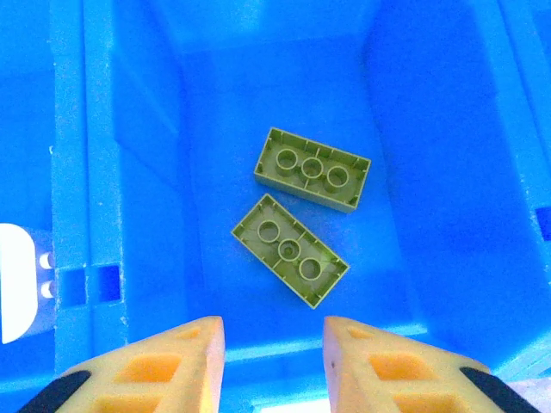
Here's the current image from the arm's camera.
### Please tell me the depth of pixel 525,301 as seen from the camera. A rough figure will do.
12 centimetres

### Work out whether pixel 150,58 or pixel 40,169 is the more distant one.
pixel 40,169

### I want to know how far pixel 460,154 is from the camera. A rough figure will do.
14 centimetres

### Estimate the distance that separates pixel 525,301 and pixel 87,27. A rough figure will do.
18 centimetres

